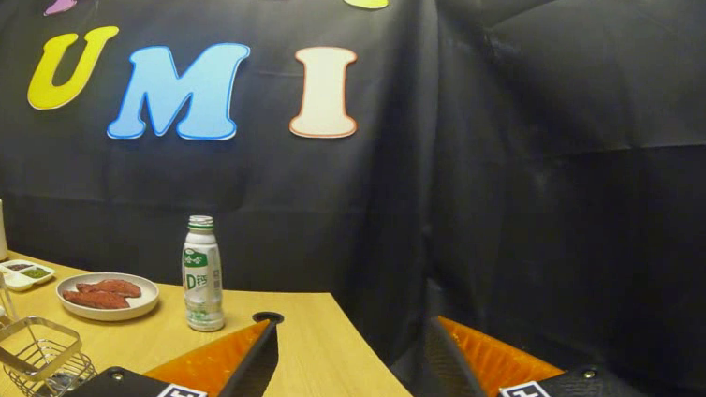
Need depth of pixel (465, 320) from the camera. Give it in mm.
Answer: ~646 mm
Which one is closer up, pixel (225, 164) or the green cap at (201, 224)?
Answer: The green cap at (201, 224)
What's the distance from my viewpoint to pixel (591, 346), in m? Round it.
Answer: ~0.33 m
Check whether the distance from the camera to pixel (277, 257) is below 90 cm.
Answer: Yep
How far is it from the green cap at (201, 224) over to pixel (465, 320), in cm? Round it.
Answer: ~62 cm
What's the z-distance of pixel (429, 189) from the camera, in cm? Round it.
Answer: ~82 cm
